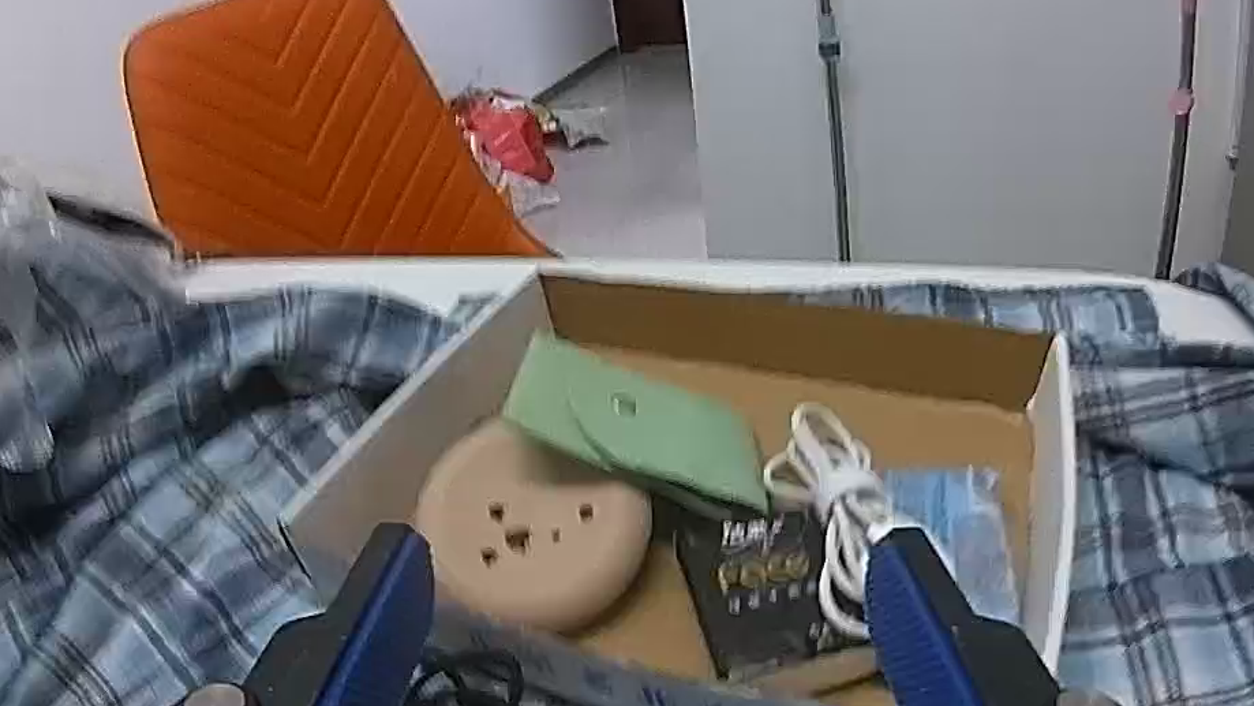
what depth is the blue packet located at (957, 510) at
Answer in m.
0.25 metres
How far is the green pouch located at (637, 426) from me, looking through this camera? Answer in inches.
11 inches
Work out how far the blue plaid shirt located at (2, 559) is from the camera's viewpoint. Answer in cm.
29 centimetres
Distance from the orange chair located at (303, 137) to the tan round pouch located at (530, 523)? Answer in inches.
30 inches
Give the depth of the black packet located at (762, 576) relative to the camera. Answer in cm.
25 centimetres
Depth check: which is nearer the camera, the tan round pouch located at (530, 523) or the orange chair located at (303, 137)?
the tan round pouch
